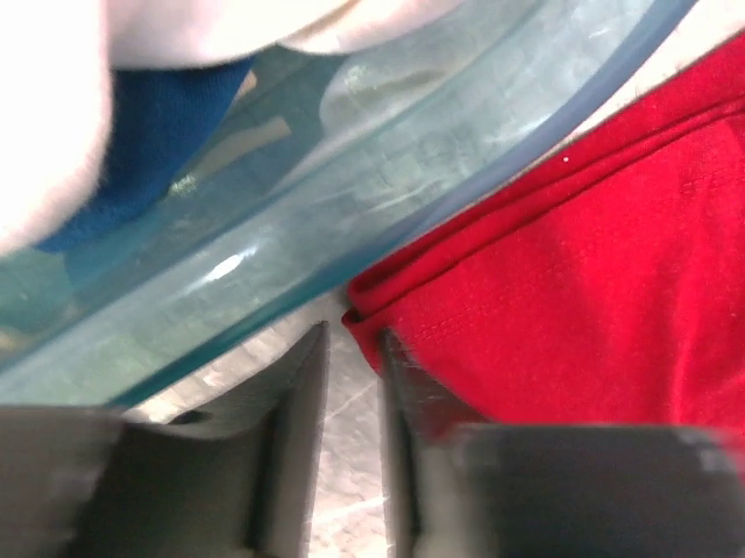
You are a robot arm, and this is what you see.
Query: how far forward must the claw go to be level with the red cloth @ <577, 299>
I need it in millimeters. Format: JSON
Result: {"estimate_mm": 21}
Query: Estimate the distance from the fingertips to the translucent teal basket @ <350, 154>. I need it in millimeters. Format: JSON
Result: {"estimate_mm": 57}
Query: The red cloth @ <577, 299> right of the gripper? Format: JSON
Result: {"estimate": true}
